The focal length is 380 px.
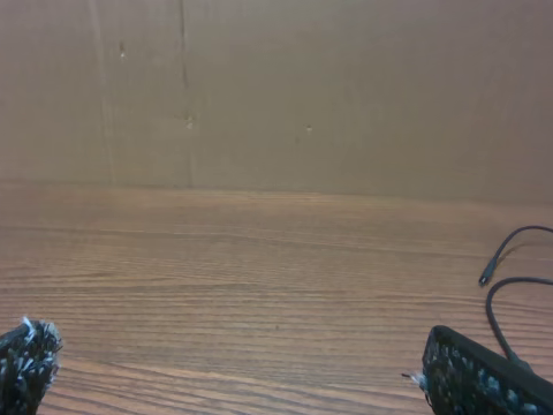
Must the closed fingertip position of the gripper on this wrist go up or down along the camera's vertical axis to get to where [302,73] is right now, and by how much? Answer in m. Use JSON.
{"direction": "up", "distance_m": 0.234}

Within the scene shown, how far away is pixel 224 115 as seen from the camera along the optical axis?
0.590 m

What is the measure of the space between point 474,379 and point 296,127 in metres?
0.538

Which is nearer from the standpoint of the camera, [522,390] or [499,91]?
[522,390]

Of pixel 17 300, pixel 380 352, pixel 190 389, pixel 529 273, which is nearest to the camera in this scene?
pixel 190 389

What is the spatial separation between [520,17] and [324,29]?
254 mm

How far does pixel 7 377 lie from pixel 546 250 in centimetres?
57.6

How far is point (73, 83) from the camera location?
58.0 cm

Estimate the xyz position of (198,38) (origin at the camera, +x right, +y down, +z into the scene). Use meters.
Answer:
(-0.116, -0.251, 0.544)

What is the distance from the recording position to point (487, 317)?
1.237 feet

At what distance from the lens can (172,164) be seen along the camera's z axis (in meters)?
0.629

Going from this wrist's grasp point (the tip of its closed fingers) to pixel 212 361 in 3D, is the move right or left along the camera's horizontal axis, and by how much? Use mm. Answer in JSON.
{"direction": "left", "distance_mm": 46}

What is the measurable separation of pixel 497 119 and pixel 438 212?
160mm

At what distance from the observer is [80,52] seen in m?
0.559

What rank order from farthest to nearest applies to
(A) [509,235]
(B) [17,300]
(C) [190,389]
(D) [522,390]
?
1. (A) [509,235]
2. (B) [17,300]
3. (C) [190,389]
4. (D) [522,390]

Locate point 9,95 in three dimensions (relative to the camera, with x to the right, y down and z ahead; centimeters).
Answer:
(-45.2, -19.1, 59.2)

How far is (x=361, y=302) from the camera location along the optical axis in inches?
15.33

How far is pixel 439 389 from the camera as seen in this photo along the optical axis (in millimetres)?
93

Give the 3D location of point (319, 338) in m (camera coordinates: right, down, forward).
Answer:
(0.038, 0.118, 0.342)

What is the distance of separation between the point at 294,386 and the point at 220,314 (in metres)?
0.104

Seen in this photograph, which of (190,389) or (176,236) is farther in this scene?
(176,236)

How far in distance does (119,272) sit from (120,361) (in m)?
0.134

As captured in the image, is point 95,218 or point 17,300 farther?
point 95,218

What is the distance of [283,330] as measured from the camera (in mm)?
350

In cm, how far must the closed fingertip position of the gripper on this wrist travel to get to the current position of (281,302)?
29.6

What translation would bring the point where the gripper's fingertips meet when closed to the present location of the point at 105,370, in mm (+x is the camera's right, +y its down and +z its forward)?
(-133, 101, 203)

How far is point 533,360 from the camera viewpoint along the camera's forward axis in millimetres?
333
